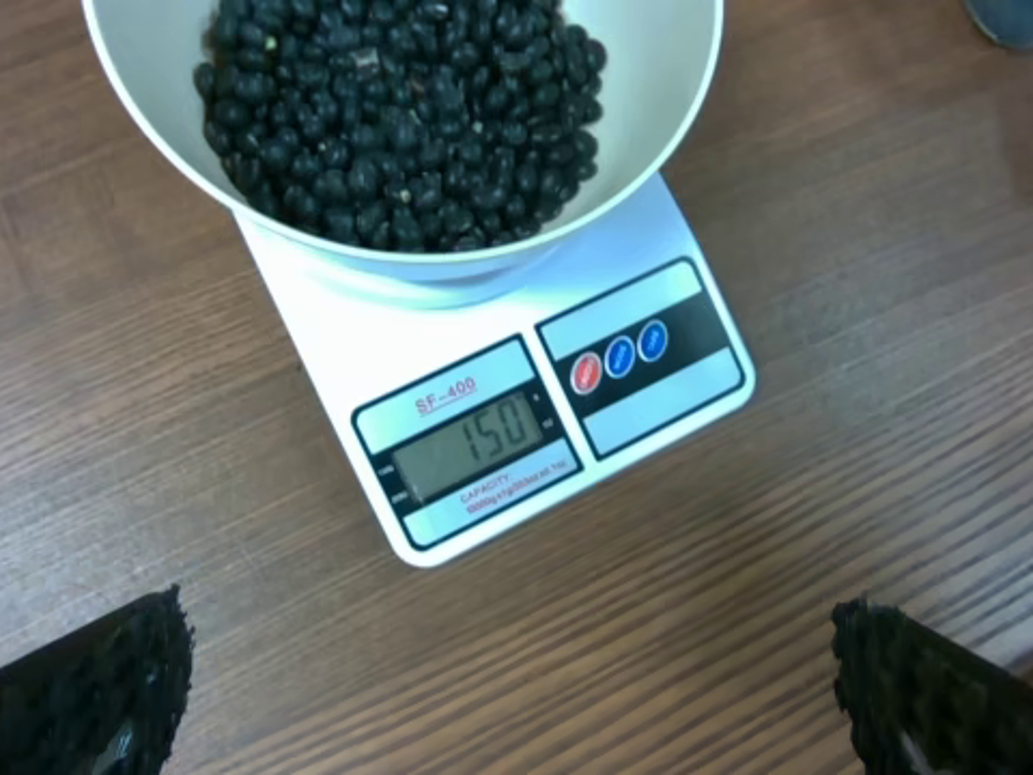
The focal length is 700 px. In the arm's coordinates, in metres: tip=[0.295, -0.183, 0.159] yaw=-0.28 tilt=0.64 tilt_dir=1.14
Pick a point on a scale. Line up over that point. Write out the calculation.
Scale: at (515, 395)
Spot straight below the gripper: (474, 555)
Gap right in the picture ≈ 0.013 m
Gap up in the picture ≈ 0.059 m
Picture right, in the arm's axes = (cos(yaw), sin(yaw)) = (cos(-0.28), sin(-0.28)) = (0.961, -0.276)
Picture up, in the arm's axes = (-sin(yaw), cos(yaw)) = (0.276, 0.961)
Move = gap right * picture right + gap up * picture up = 0.013 * (0.961, -0.276) + 0.059 * (0.276, 0.961) = (0.029, 0.053) m
Goal = tip + move = (0.295, -0.183) + (0.029, 0.053) = (0.324, -0.130) m
Length of the move = sqrt(0.029^2 + 0.053^2) = 0.060 m
Lined up before the move (within 0.02 m)? 0.060 >= 0.02, so no
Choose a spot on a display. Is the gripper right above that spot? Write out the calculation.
Display: at (496, 431)
Spot straight below the gripper: (474, 555)
Gap right in the picture ≈ 0.007 m
Gap up in the picture ≈ 0.046 m
Picture right, in the arm's axes = (cos(yaw), sin(yaw)) = (cos(-0.28), sin(-0.28)) = (0.961, -0.276)
Picture up, in the arm's axes = (-sin(yaw), cos(yaw)) = (0.276, 0.961)
Move = gap right * picture right + gap up * picture up = 0.007 * (0.961, -0.276) + 0.046 * (0.276, 0.961) = (0.019, 0.042) m
Goal = tip + move = (0.295, -0.183) + (0.019, 0.042) = (0.314, -0.141) m
Length of the move = sqrt(0.019^2 + 0.042^2) = 0.046 m
Lined up (within 0.02 m)? 0.046 >= 0.02, so no
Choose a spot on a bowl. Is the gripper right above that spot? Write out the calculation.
Bowl: at (659, 33)
Spot straight below the gripper: (474, 555)
Gap right in the picture ≈ 0.053 m
Gap up in the picture ≈ 0.170 m
Picture right, in the arm's axes = (cos(yaw), sin(yaw)) = (cos(-0.28), sin(-0.28)) = (0.961, -0.276)
Picture up, in the arm's axes = (-sin(yaw), cos(yaw)) = (0.276, 0.961)
Move = gap right * picture right + gap up * picture up = 0.053 * (0.961, -0.276) + 0.170 * (0.276, 0.961) = (0.098, 0.149) m
Goal = tip + move = (0.295, -0.183) + (0.098, 0.149) = (0.393, -0.034) m
Length of the move = sqrt(0.098^2 + 0.149^2) = 0.178 m
Lined up (within 0.02 m)? 0.178 >= 0.02, so no
